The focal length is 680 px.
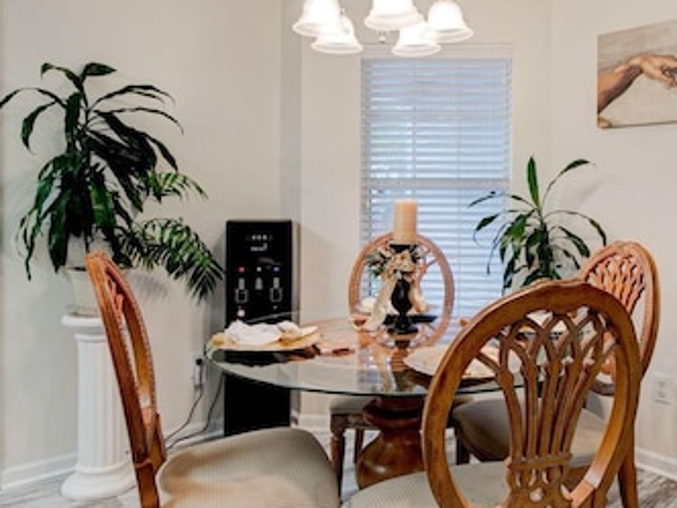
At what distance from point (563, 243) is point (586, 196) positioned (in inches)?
10.1

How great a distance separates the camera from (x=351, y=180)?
11.7ft

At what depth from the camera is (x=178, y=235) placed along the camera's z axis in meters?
3.21

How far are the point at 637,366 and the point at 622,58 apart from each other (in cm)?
200

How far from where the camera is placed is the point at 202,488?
1834mm

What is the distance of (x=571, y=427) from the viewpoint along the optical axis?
1338 millimetres

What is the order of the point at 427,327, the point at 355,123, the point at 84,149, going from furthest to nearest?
the point at 355,123 → the point at 84,149 → the point at 427,327

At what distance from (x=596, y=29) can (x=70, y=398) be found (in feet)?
9.57

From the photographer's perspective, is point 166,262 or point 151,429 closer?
point 151,429

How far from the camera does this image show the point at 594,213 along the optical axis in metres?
3.08

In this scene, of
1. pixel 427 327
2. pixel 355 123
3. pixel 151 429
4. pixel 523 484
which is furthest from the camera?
pixel 355 123

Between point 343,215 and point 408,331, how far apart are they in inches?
54.6

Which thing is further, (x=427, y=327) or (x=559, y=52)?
(x=559, y=52)

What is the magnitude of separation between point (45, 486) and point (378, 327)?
170 centimetres

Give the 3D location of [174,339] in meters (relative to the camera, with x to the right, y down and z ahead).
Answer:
(-0.78, 0.41, 3.56)

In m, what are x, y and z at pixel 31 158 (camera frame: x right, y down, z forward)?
(-1.28, -0.42, 3.11)

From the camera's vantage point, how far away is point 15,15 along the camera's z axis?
9.91 ft

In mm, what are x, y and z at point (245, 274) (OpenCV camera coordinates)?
(-422, 87, 3363)

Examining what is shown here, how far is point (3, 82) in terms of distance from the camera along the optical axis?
3.02 m

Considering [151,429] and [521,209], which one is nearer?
[151,429]

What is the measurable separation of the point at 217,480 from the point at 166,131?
203 cm

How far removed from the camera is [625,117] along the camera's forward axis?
113 inches

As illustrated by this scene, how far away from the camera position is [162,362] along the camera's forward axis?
353 cm
